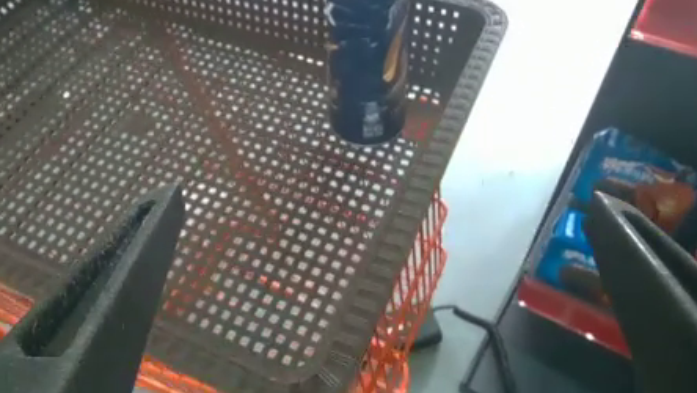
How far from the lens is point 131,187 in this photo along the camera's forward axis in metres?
0.43

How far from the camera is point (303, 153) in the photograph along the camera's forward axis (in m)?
0.45

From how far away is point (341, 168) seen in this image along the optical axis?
0.44 m

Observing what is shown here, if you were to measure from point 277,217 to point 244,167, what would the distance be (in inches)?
2.43

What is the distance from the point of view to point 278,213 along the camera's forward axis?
1.357 feet

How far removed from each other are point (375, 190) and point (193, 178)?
0.15 meters

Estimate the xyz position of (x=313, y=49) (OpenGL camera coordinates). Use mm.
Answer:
(-34, 140, -502)

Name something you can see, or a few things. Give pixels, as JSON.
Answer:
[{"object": "basket", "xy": [76, 134]}]

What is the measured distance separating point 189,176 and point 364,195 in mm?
151

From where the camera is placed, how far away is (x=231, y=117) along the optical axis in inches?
18.71

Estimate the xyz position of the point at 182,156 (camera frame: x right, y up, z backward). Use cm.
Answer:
(-14.5, 3.5, -45.1)

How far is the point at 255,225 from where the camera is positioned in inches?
16.05

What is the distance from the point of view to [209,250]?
1.305 feet

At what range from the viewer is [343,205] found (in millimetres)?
416
